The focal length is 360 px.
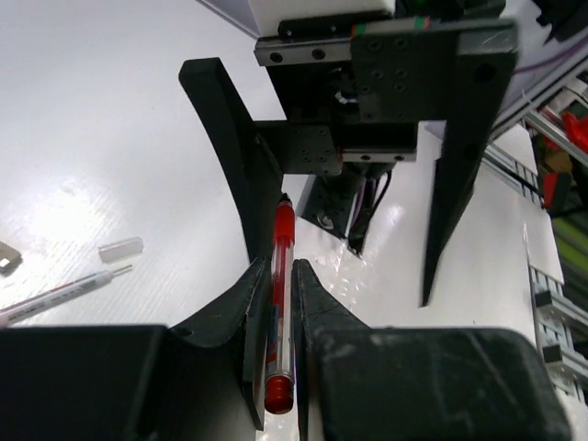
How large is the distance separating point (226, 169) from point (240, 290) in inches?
3.93

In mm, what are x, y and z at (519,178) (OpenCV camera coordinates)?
(573, -121, 915)

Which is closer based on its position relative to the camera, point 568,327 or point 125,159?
point 125,159

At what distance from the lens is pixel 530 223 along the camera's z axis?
0.82 meters

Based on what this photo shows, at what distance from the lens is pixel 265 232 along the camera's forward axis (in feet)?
0.68

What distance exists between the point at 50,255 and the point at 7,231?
0.144ft

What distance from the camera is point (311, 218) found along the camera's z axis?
52.2cm

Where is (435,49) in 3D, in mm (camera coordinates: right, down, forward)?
(55, -70, 141)

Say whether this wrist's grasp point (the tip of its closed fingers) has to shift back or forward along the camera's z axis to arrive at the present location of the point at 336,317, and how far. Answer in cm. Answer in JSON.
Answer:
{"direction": "back", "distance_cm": 6.5}

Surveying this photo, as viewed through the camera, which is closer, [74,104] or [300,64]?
[300,64]

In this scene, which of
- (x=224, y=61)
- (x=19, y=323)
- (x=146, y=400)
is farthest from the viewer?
(x=224, y=61)

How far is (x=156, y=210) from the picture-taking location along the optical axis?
42.1cm

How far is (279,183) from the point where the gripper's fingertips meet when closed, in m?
0.09

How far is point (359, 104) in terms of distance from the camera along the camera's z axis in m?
0.17

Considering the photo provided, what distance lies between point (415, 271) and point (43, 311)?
1.604 ft

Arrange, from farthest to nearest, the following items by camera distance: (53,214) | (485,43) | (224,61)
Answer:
(224,61)
(53,214)
(485,43)

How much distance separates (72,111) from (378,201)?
449 mm

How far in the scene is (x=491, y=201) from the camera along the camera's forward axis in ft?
2.60

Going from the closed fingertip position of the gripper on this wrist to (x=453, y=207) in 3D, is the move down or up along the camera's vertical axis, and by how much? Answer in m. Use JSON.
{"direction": "up", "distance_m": 0.025}

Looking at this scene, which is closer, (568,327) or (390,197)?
(390,197)

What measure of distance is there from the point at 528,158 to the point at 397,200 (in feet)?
2.04

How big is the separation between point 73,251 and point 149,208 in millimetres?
92

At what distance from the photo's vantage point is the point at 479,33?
127 millimetres

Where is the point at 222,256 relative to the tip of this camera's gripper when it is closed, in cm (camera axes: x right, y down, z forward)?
(-8.3, 2.1, 28.2)

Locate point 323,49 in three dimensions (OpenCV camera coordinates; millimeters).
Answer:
(12, -78, 158)

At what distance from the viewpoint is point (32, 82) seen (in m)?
0.43

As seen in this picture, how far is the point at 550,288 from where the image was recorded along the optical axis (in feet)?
2.38
